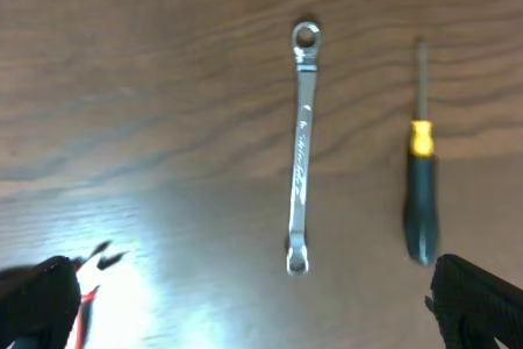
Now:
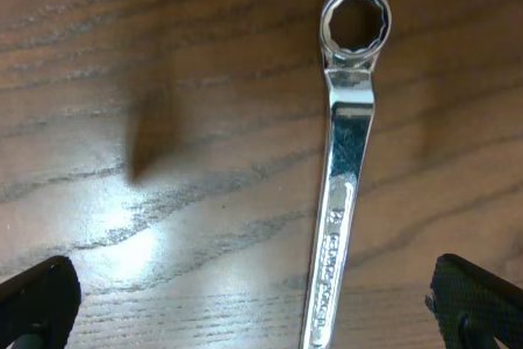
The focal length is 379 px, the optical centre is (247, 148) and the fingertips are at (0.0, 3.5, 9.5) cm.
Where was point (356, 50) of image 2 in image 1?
[308, 47]
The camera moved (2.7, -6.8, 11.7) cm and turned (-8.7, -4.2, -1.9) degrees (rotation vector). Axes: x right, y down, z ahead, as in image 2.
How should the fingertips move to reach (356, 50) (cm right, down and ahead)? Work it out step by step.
Same point in image 1: (308, 47)
Lens distortion: small
With the camera's turn undone = (308, 47) rotated by (8.7, 4.2, 1.9) degrees = (346, -17)
Disparity in y = -17 − 50 = -67 px
Pixels from centre = -17 − 148 = -165 px
Depth = (focal length × move down − pixels from centre × move ahead) / disparity = (379 × (-6.8) − (-165) × 11.7) / (-67) = (-2577.2 − (-1930.5)) / (-67) = -646.7 / (-67) = 9.7 cm
Right of the camera = (x − centre x) × depth / focal length = (356 − 247) × 9.7 / 379 = 2.8 cm
Down from the camera = (y − centre y) × depth / focal length = (50 − 148) × 9.7 / 379 = -2.5 cm
From the fingertips = (right, down, depth) − fingertips = (2.8, -2.5, 9.7) − (0.0, 3.5, 9.5) = (2.8, -6.0, 0.2) cm
Between the fingers? no
